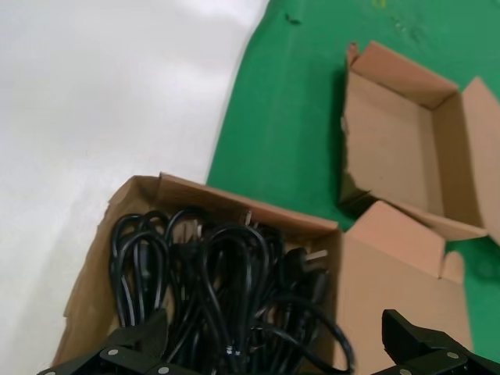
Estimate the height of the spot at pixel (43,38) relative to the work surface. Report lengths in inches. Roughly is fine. around 0 inches
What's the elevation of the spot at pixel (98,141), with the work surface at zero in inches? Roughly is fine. around 0 inches
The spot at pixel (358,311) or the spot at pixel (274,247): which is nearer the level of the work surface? the spot at pixel (274,247)
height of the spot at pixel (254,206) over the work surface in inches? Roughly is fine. around 2 inches
